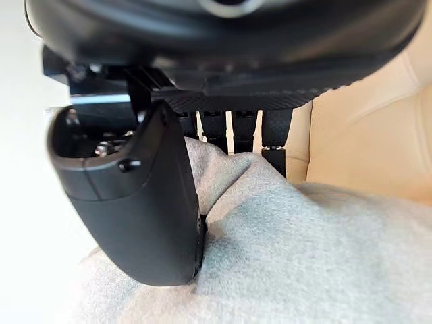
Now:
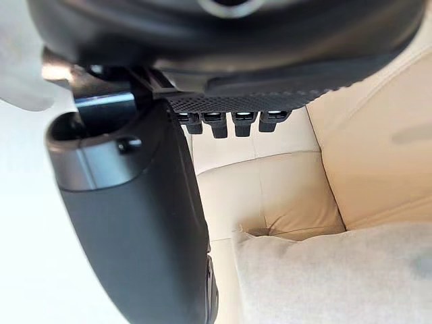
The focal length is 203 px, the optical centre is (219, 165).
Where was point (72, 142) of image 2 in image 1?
on the gripper
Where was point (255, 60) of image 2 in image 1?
on the gripper
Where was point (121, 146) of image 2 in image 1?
on the gripper
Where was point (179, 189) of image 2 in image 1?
on the gripper
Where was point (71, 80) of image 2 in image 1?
moved
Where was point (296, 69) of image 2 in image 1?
on the gripper
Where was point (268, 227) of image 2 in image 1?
hidden
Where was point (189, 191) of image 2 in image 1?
on the gripper
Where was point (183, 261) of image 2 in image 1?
on the gripper
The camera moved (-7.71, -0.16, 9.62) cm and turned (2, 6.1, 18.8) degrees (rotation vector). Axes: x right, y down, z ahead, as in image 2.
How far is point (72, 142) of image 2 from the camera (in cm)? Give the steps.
In image 1: it moves with the camera, so can't triangulate
Depth by eye ~ 4.3 cm
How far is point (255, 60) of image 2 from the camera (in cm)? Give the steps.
In image 1: it moves with the camera, so can't triangulate
Depth by eye ~ 4.6 cm
